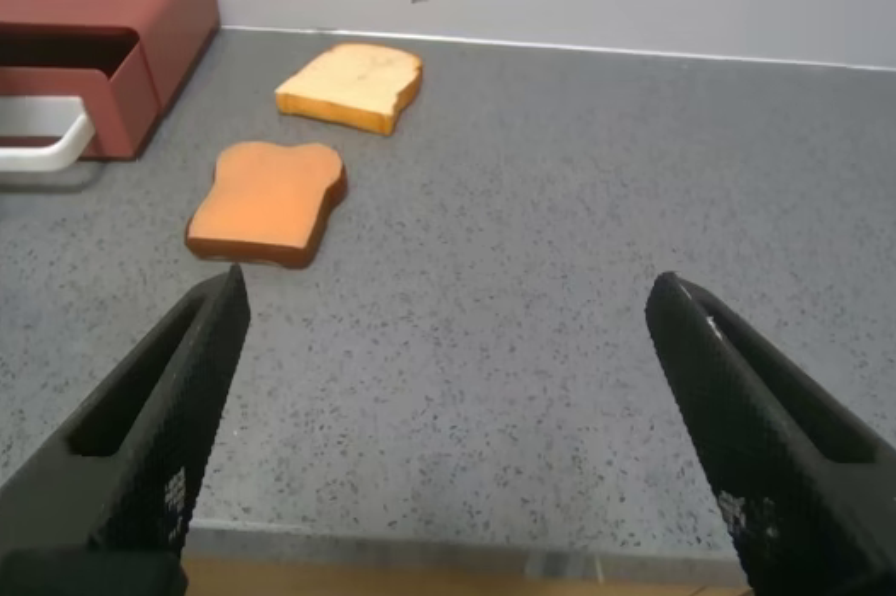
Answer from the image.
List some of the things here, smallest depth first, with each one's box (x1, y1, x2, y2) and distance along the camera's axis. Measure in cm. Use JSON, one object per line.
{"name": "brown toast slice", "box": [186, 141, 347, 269], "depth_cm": 37.3}
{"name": "white bread slice", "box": [276, 43, 422, 136], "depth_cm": 49.2}

